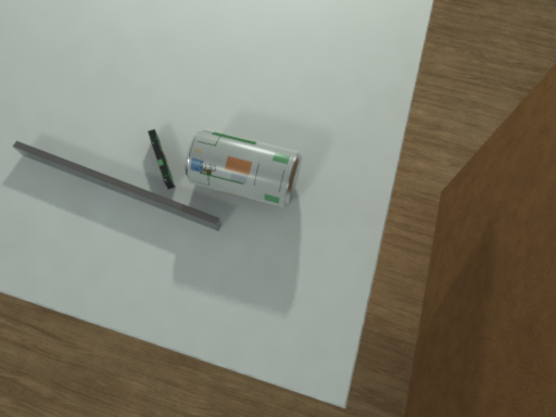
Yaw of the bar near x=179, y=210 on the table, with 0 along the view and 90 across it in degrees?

69°.

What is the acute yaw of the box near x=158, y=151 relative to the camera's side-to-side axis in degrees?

68°.

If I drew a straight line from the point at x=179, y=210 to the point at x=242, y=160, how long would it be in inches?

3.7 inches.

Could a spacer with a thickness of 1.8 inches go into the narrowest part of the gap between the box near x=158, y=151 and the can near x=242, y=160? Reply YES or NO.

NO.

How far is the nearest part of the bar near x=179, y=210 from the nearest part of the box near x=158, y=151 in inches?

0.7 inches.

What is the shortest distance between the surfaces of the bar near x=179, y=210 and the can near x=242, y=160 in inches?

1.0 inches.

